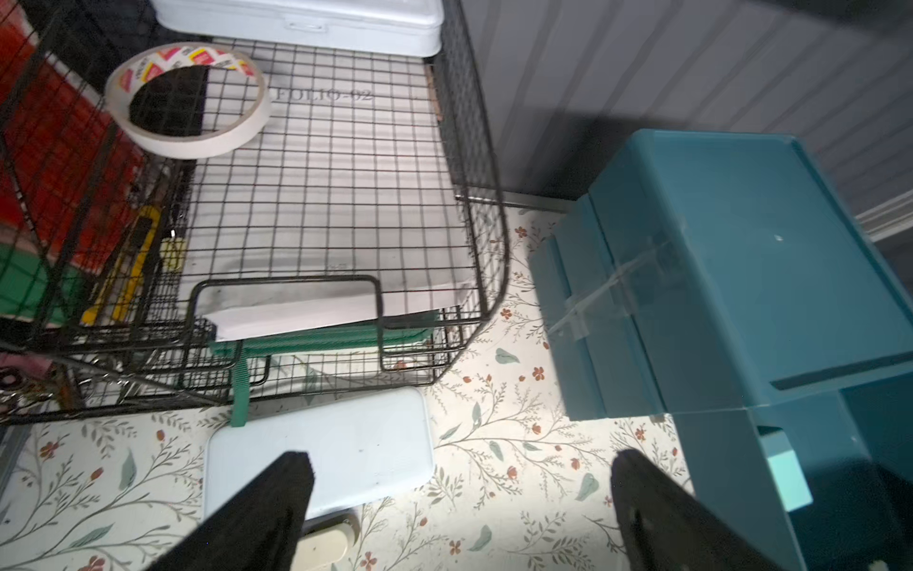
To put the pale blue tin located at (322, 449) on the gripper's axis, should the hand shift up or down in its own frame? Down
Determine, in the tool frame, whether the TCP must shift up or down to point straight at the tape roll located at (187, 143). Up
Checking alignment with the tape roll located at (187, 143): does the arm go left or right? Left
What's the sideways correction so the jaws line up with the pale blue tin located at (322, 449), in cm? Left 12.7 centimetres
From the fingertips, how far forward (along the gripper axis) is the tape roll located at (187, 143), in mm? 136 millimetres
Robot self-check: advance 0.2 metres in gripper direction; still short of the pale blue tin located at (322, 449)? No
